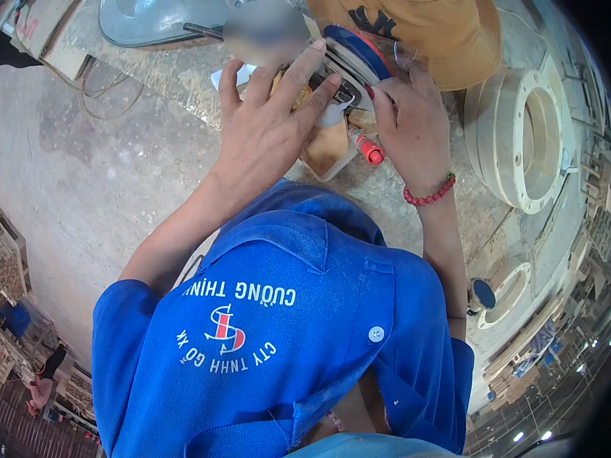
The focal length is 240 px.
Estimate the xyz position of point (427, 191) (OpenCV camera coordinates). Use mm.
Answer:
(117, -36, 200)

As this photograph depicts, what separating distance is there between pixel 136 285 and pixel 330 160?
11.13 inches

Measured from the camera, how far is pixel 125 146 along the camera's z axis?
97.2cm

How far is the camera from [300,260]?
0.163 metres

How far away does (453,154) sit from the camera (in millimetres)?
388

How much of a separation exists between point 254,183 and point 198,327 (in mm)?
139

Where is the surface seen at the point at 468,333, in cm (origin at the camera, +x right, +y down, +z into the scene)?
(67.5, 41.0, 70.9)

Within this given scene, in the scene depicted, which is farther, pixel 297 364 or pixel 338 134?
pixel 338 134

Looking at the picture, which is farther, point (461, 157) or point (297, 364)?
point (461, 157)

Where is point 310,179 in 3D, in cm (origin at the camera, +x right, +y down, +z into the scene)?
(0.9, -8.0, 37.8)

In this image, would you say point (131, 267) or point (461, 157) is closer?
point (131, 267)

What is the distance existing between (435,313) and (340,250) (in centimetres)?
11.1

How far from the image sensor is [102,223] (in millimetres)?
1132

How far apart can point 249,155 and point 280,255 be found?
0.319 ft

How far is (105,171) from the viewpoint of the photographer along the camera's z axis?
99.7cm

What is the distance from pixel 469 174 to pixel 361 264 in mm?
421

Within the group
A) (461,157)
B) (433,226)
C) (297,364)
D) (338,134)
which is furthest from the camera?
(461,157)

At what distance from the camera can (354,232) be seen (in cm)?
30.3

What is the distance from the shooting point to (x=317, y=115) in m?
0.203

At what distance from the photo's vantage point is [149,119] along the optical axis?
94.4 cm

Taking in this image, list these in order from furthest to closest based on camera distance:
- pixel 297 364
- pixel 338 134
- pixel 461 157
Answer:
1. pixel 461 157
2. pixel 338 134
3. pixel 297 364

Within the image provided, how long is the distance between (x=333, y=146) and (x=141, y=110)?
3.942 ft

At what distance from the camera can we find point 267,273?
0.155 metres
